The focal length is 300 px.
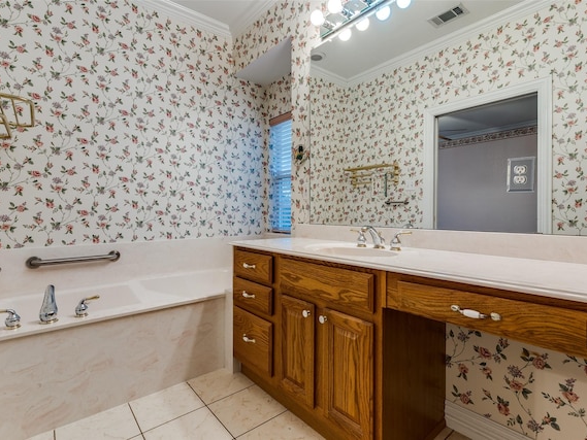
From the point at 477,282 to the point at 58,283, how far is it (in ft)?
8.13

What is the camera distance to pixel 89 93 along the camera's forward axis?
216cm

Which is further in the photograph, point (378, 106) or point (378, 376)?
point (378, 106)

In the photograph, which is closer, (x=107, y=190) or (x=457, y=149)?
(x=457, y=149)

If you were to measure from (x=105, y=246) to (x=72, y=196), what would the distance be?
415 millimetres

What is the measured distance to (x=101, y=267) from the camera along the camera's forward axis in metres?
2.25

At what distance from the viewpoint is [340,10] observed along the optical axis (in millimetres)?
1879

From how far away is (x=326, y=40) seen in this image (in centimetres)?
200

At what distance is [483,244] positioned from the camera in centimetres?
131

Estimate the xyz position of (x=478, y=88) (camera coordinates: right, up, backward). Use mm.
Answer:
(833, 595, -1363)

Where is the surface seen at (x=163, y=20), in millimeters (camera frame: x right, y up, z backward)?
(-1053, 1622, -2465)

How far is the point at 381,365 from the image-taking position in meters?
1.12

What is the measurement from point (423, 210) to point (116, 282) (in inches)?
86.2

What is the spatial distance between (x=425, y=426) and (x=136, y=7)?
3270mm

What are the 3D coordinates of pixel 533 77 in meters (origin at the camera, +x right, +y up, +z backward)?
(0.96, 0.57, -1.20)

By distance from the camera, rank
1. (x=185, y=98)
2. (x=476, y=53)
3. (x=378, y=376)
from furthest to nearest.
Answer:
(x=185, y=98), (x=476, y=53), (x=378, y=376)

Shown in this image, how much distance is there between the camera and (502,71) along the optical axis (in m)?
1.29

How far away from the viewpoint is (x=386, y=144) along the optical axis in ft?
5.74

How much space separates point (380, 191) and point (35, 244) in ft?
7.40

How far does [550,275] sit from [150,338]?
1.89 m

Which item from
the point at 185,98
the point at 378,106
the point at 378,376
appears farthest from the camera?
the point at 185,98

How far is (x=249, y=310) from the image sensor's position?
1.77 metres

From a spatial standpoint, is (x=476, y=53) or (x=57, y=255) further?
(x=57, y=255)
